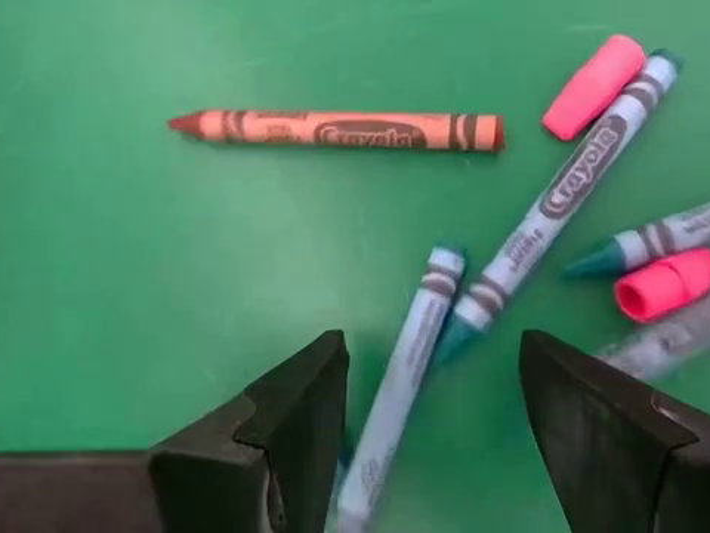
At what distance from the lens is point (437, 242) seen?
127mm

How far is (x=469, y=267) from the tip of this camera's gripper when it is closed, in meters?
0.028

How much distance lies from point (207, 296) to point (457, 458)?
0.262 feet

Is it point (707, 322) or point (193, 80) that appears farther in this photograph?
point (193, 80)

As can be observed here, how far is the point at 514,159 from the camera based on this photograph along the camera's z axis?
12.7 centimetres

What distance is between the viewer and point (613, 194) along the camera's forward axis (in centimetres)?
11.9

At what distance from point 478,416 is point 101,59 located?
15.9 cm

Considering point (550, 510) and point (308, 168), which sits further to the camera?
point (308, 168)

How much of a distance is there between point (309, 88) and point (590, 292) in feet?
0.320

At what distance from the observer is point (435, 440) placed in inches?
4.68

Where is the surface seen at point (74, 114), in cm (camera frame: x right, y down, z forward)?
(-8.9, -4.8, 15.8)

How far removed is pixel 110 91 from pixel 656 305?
16.9cm

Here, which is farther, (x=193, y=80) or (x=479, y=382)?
(x=193, y=80)

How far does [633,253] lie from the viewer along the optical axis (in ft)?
0.362

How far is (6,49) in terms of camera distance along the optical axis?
6.64 inches

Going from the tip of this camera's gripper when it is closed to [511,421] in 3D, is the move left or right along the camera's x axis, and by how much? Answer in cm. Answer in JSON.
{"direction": "right", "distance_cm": 2.1}

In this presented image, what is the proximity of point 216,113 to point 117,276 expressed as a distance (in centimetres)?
5.5

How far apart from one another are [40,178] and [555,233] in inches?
6.10

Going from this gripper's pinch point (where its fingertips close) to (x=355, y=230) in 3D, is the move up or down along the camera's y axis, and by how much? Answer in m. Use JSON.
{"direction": "up", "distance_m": 0.030}

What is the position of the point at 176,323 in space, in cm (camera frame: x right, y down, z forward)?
(-5.0, 1.6, 13.8)

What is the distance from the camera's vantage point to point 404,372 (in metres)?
0.117

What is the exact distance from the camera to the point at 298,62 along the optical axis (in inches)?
5.72

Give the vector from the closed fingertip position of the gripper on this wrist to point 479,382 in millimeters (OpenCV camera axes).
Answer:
(14, 9, 11)

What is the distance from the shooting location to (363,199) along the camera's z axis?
0.438ft

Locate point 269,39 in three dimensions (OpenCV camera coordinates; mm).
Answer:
(-26, -70, 149)
